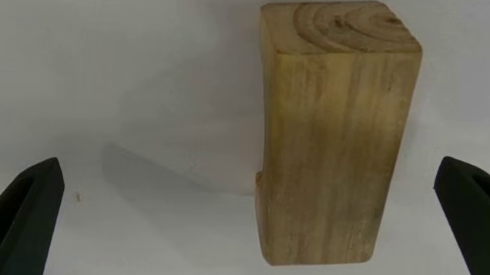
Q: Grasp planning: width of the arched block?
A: 3.0 centimetres.
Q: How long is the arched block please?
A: 6.5 centimetres.
